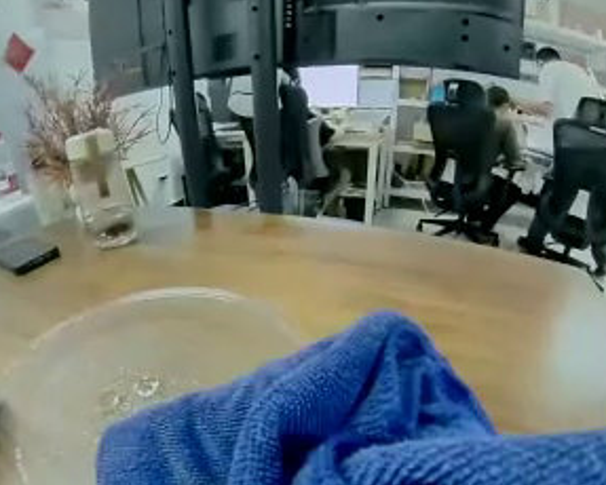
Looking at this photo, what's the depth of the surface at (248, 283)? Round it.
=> 0.32 m
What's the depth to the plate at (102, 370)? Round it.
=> 0.20 m
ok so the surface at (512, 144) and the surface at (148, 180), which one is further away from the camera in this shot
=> the surface at (148, 180)
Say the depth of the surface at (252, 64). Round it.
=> 0.60 m
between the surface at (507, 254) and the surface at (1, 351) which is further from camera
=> the surface at (507, 254)
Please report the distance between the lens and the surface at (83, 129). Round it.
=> 0.45 m
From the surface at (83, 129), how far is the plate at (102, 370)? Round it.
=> 0.43 m
